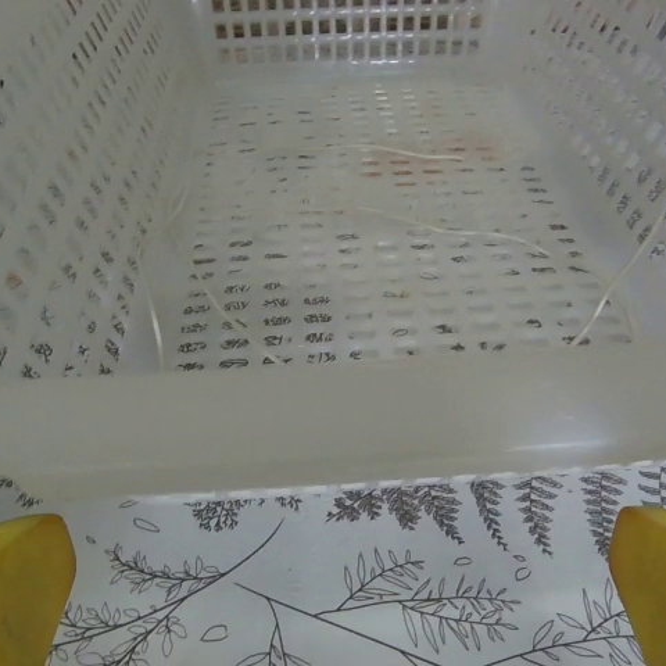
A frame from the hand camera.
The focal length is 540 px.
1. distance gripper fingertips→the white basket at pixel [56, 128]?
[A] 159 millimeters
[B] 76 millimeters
A
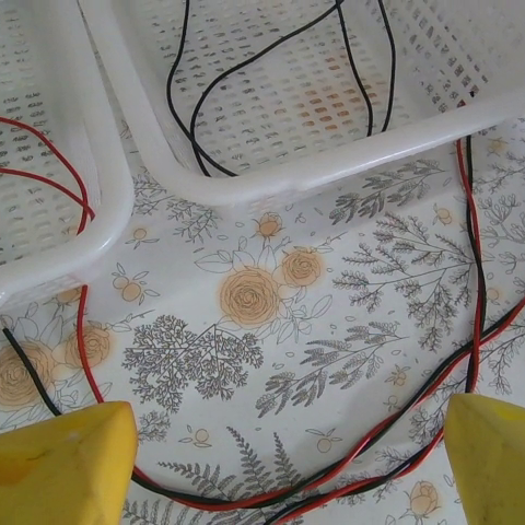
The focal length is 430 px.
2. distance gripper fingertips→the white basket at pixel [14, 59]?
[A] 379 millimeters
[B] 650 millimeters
A
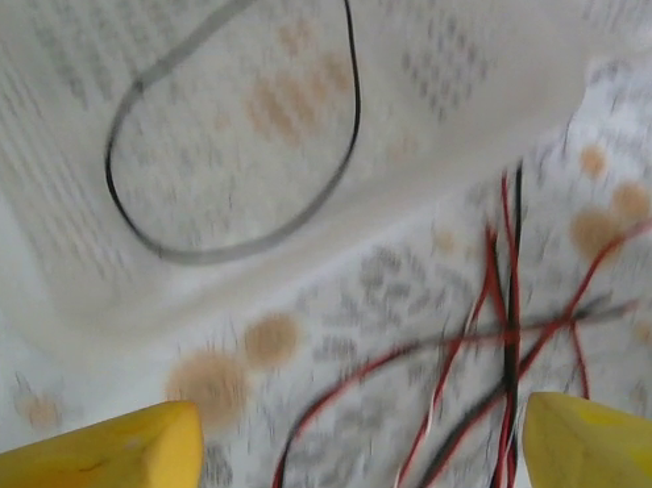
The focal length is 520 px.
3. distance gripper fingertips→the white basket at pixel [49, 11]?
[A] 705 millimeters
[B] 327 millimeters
B
